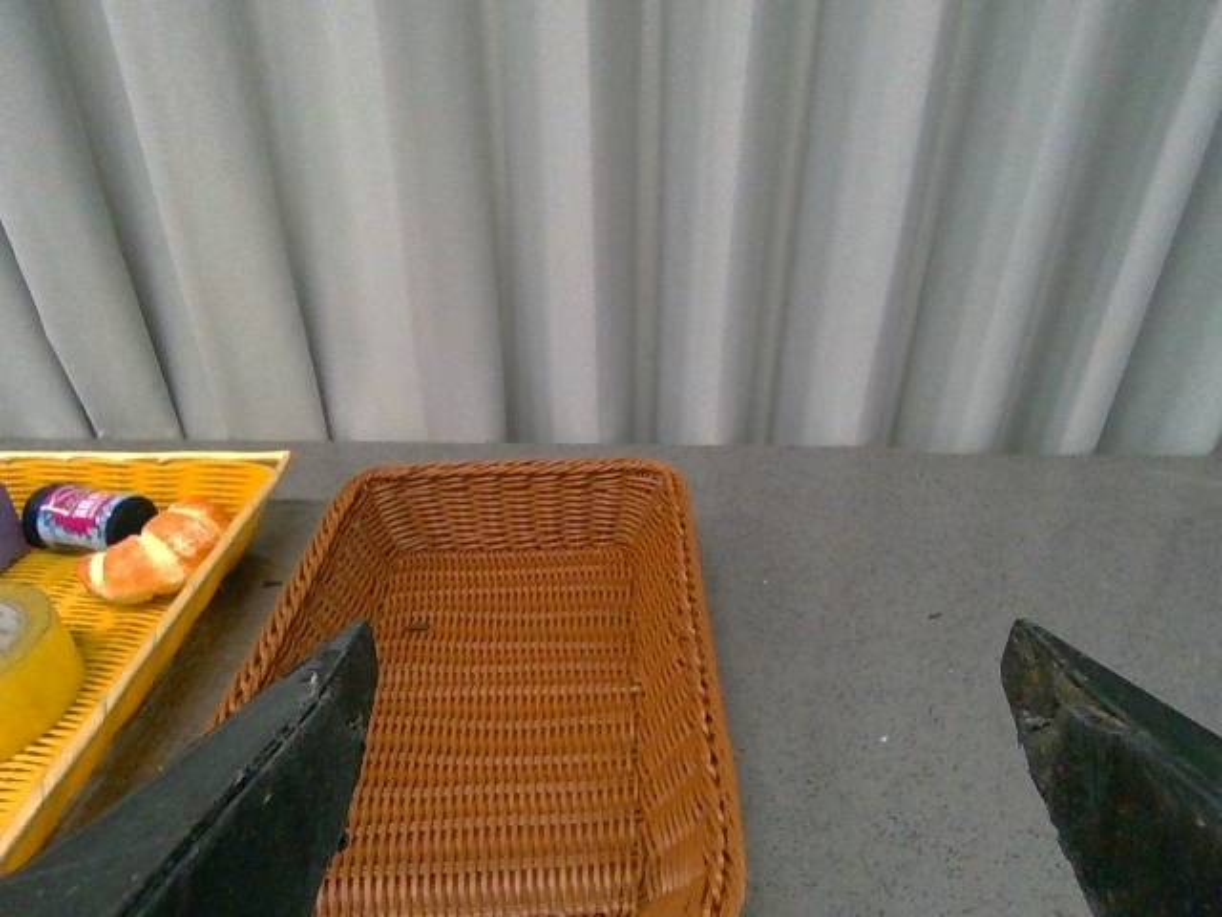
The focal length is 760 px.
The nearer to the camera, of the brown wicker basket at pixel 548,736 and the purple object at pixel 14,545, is the brown wicker basket.
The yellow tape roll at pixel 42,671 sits 42 cm from the camera.
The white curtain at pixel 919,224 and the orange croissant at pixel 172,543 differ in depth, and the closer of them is the orange croissant.
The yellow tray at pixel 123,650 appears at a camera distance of 48 cm.
